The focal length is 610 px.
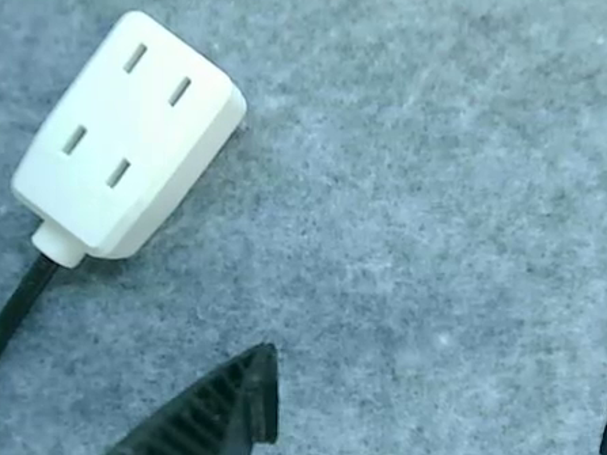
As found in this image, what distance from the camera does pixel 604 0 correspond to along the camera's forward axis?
0.481 ft

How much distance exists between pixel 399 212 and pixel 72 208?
0.073m

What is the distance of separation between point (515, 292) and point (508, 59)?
0.056m

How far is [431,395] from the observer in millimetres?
140

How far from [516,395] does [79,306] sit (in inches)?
4.15

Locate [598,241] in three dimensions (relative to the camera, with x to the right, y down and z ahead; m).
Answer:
(0.068, 0.003, 0.140)

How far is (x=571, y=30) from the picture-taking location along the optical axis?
146 millimetres

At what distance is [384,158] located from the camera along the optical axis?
5.79 inches

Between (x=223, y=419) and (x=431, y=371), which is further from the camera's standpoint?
(x=431, y=371)

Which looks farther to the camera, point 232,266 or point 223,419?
point 232,266

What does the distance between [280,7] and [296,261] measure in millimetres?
63

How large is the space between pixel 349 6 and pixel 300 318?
0.254ft

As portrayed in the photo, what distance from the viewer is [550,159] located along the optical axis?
14.3cm

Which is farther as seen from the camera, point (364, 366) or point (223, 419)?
point (364, 366)

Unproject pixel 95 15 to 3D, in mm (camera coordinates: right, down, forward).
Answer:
(-51, -52, 156)

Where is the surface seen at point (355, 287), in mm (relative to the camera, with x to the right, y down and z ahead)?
(12, 14, 144)

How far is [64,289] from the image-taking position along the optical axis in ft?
0.491

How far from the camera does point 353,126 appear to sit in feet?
0.488

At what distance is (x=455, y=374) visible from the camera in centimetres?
14.0

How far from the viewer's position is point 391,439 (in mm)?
140

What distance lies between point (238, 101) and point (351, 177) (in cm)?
3.2
